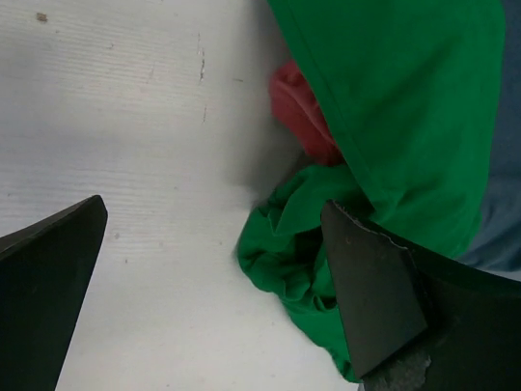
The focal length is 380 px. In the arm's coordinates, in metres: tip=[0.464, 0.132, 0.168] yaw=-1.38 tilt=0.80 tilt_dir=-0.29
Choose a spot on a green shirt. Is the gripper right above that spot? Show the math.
Green shirt: pixel (392, 53)
Going straight down, the gripper lands at: (134, 152)
Offset right in the image ≈ 0.135 m
Offset up in the image ≈ 0.068 m
Image right, in the arm's axes = (cos(yaw), sin(yaw)) = (cos(-1.38), sin(-1.38)) = (0.190, -0.982)
Image up, in the arm's axes = (-sin(yaw), cos(yaw)) = (0.982, 0.190)
Move = offset right × image right + offset up × image up = 0.135 × (0.190, -0.982) + 0.068 × (0.982, 0.190) = (0.092, -0.120) m
Target = tip + move = (0.464, 0.132) + (0.092, -0.120) = (0.556, 0.012) m
Distance to move = √(0.092² + (-0.120)²) = 0.151 m
Lined up (within 0.02 m)? 0.151 ≥ 0.02, so no
